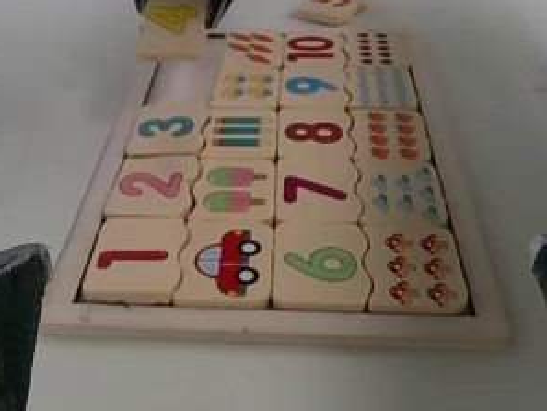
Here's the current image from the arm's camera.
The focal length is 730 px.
what is distance of the spot at pixel (10, 104) to the camera -> ~30.1 cm.
From the camera, how far is the spot at pixel (91, 223)? -> ~23.1 cm.
distance camera the spot at pixel (352, 174) -> ~25.3 cm.
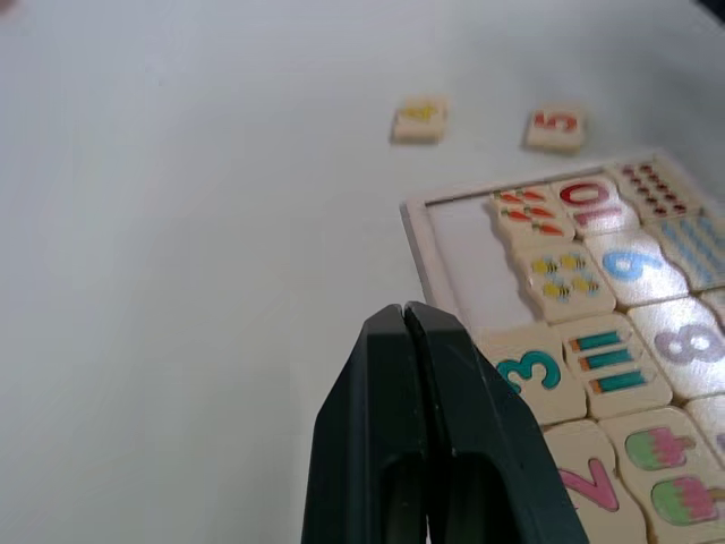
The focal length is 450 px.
what is distance of the spot at pixel (670, 218) to the camera -> ~18.5 cm.
From the camera, how far is the spot at pixel (694, 306)? -> ~15.8 cm.
distance camera the spot at pixel (681, 218) -> ~18.5 cm.
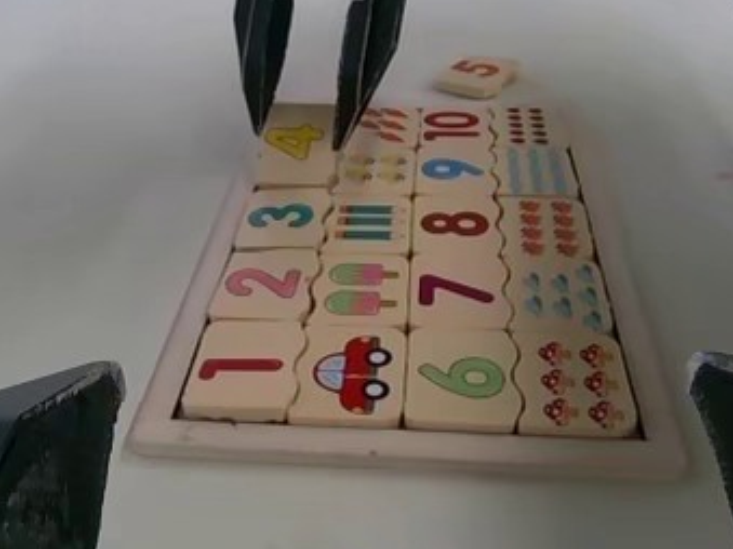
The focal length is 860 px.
what is distance of the spot at pixel (552, 52) to the camera -> ~40.7 cm.
From the camera, how far is the spot at pixel (260, 102)? -> ~32.1 cm.
distance camera the spot at pixel (452, 81) -> ~37.2 cm.
